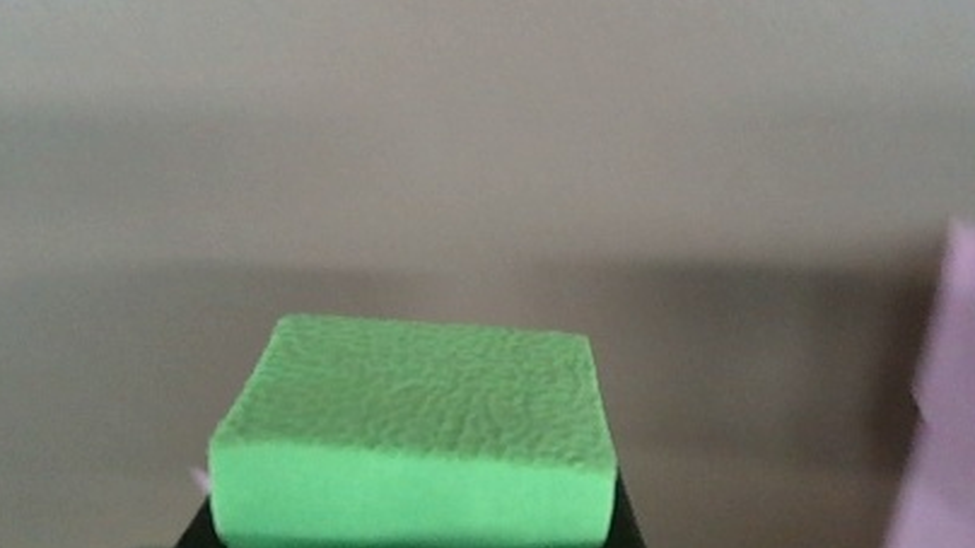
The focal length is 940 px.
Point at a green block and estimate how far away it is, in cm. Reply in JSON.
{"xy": [413, 474], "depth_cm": 12.6}
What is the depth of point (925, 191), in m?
0.282
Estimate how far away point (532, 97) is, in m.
0.282
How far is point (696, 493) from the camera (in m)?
0.305
